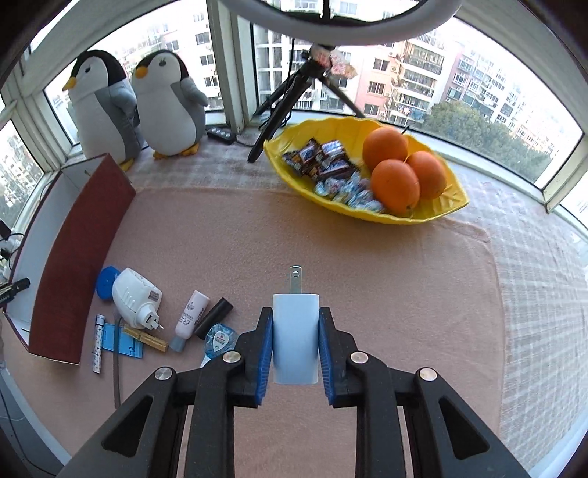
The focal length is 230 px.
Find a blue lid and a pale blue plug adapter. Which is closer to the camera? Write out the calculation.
Blue lid: at (106, 283), depth ≈ 23.7 cm
Pale blue plug adapter: at (295, 336), depth ≈ 9.9 cm
Depths: 9.9 < 23.7
Closer: pale blue plug adapter
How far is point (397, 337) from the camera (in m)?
0.229
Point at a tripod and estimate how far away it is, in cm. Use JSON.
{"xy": [279, 110], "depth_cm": 28.5}
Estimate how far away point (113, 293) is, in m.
0.196
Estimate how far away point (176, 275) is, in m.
0.261
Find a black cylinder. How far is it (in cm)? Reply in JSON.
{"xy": [213, 317], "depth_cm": 22.5}
